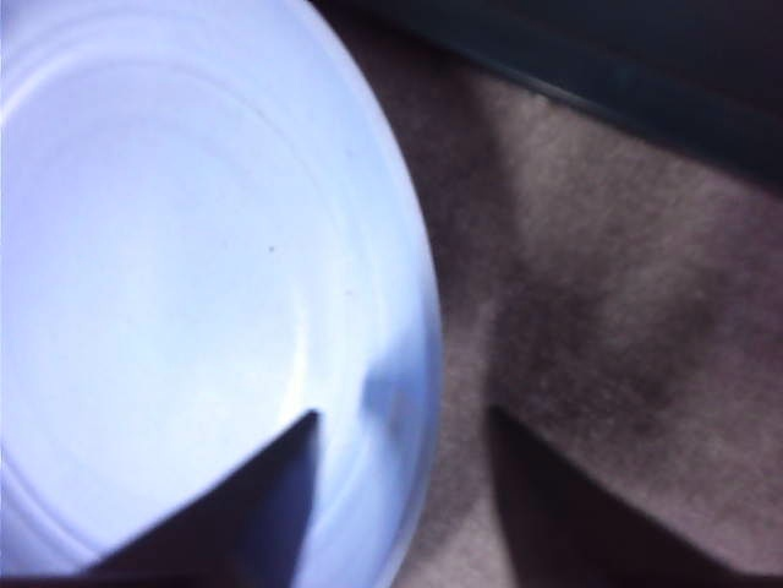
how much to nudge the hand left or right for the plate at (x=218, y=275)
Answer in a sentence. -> It comes to 49 mm left.
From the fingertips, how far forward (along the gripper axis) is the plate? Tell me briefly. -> Roughly 32 mm.
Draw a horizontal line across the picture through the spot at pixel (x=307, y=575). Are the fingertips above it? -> Yes.
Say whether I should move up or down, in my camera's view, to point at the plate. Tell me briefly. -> Should be up.
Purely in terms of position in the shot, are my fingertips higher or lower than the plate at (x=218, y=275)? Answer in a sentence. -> The fingertips are lower in the shot.
